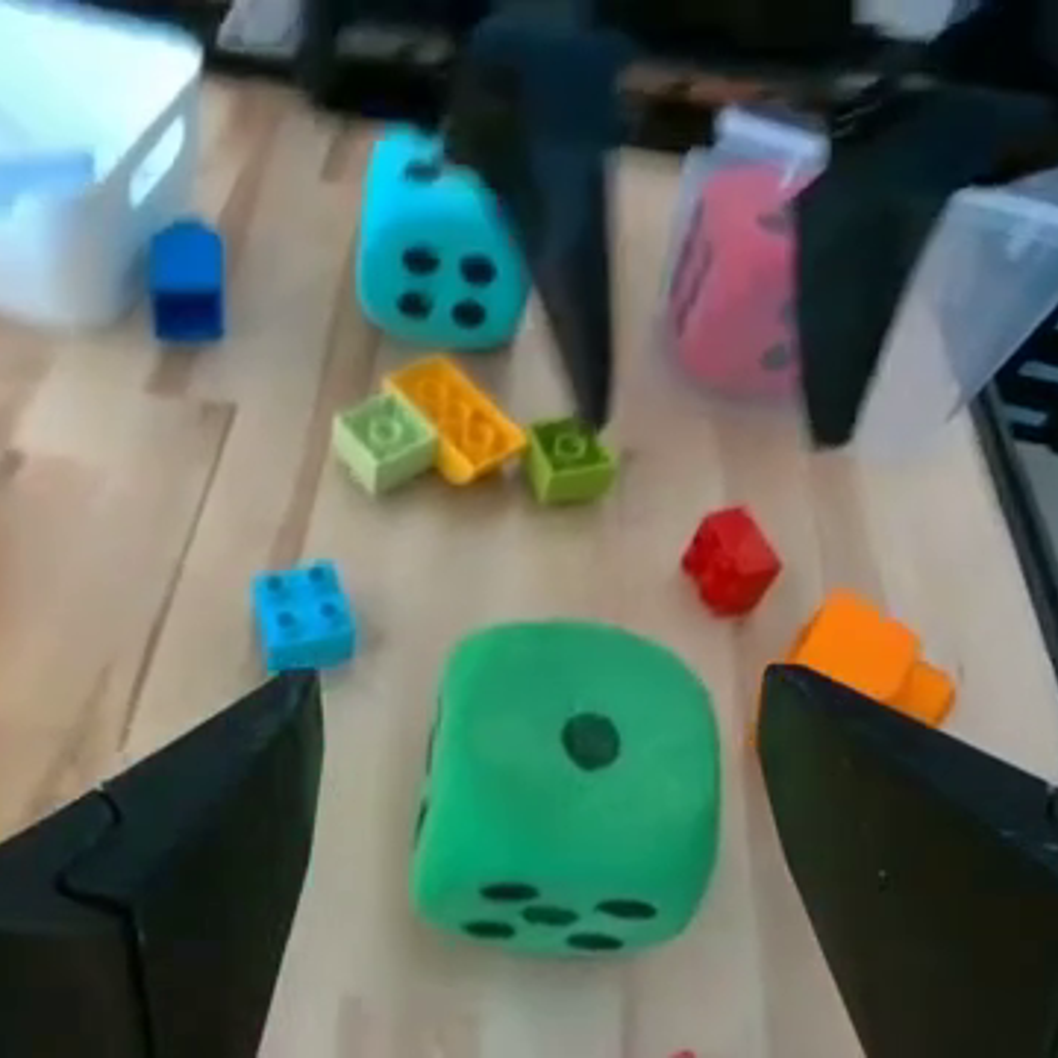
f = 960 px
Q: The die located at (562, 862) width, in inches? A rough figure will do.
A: Somewhere near 3 inches.
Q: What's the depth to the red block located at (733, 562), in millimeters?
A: The depth is 375 millimeters.
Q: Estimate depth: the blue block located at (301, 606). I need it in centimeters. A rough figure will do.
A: I'd say 35 centimeters.
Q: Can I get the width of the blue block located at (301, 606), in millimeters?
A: I'd put it at 32 millimeters.
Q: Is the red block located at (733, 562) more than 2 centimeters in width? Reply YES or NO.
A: YES
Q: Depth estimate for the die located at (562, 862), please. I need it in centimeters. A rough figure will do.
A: It's about 25 centimeters away.
